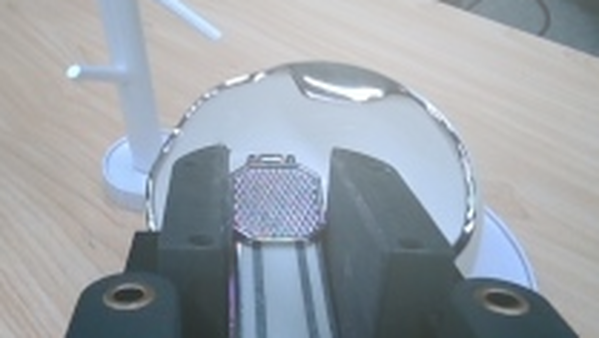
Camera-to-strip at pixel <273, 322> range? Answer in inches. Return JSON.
{"value_in": 3.4}

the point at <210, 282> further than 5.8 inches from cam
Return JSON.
{"value": false}

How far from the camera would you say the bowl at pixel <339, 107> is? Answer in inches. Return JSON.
{"value_in": 9.9}

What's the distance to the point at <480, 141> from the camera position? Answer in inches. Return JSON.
{"value_in": 16.0}

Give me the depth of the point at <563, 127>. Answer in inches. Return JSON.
{"value_in": 16.4}

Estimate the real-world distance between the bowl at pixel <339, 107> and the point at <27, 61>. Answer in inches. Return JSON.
{"value_in": 13.0}

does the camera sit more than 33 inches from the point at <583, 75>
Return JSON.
{"value": false}

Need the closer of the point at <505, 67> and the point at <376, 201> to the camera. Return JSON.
{"value": "point at <376, 201>"}

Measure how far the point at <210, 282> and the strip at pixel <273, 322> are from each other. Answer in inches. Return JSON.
{"value_in": 0.6}

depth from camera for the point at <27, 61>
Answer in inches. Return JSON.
{"value_in": 18.7}

